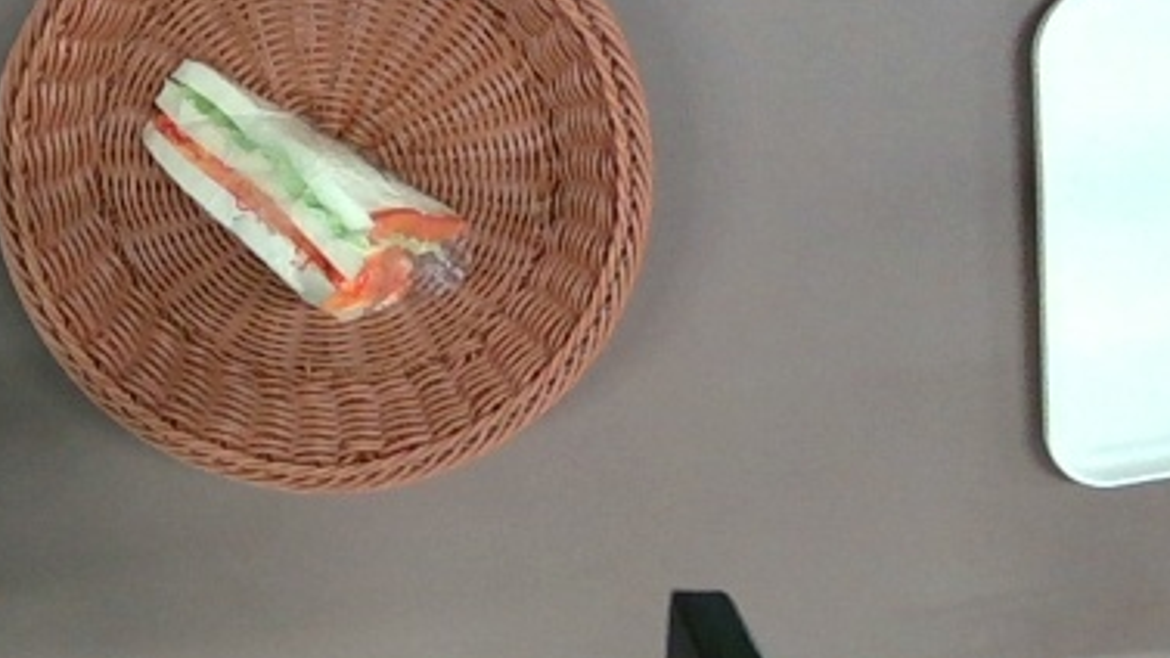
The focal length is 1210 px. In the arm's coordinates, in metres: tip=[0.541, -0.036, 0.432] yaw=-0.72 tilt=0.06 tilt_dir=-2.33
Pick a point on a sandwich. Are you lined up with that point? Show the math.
Sandwich: at (302, 190)
Going straight down, the gripper lands at: (382, 141)
Error right in the image: about -0.031 m
Error up in the image: about -0.007 m
Image right, in the arm's axes = (cos(yaw), sin(yaw)) = (cos(-0.72), sin(-0.72)) = (0.752, -0.659)
Image up, in the arm's axes = (-sin(yaw), cos(yaw)) = (0.659, 0.752)
Move = error right * image right + error up * image up = -0.031 * (0.752, -0.659) + (-0.007) * (0.659, 0.752) = (-0.028, 0.015) m
Target = tip + move = (0.541, -0.036) + (-0.028, 0.015) = (0.513, -0.021) m
Distance to move = sqrt((-0.028)^2 + 0.015^2) = 0.032 m
Lined up (within 0.02 m)? 0.032 >= 0.02, so no
